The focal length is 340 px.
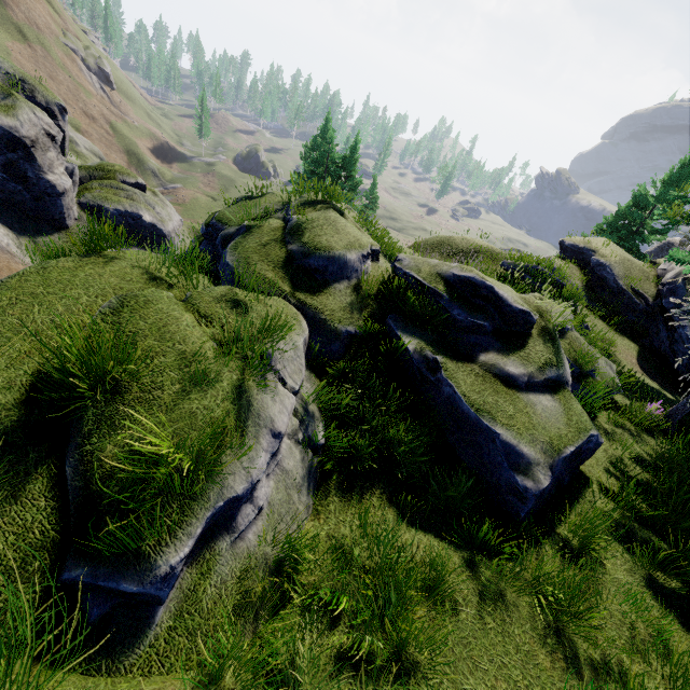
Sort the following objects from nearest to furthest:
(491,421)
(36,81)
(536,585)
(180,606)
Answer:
(180,606), (536,585), (491,421), (36,81)

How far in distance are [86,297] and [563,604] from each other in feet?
25.5

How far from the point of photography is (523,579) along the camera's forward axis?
16.7 ft

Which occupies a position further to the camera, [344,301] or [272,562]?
[344,301]

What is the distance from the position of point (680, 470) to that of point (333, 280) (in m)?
9.32

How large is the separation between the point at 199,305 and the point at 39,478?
2.75 metres

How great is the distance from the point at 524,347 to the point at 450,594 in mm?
5008

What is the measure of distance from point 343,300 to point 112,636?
6.53 meters

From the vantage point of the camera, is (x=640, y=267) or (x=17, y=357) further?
(x=640, y=267)

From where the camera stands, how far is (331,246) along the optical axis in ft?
26.2

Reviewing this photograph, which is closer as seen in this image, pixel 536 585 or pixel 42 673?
pixel 42 673

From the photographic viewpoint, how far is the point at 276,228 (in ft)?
29.5

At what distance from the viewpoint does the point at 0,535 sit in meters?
2.82

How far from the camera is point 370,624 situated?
420 centimetres

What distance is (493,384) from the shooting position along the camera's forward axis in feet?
22.2

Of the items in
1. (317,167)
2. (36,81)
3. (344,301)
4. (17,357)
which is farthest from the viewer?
(317,167)

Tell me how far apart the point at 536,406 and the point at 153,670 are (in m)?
6.66

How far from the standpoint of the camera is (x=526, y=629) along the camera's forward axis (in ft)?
14.7

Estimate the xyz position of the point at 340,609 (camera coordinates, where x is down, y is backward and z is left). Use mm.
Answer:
(3135, -4086, 57)

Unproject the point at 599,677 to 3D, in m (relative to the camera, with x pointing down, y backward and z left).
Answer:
(4.03, -4.18, -3.09)

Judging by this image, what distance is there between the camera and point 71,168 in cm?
1479

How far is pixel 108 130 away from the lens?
6016 centimetres

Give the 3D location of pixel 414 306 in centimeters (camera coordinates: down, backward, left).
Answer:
(-91, -818, -165)
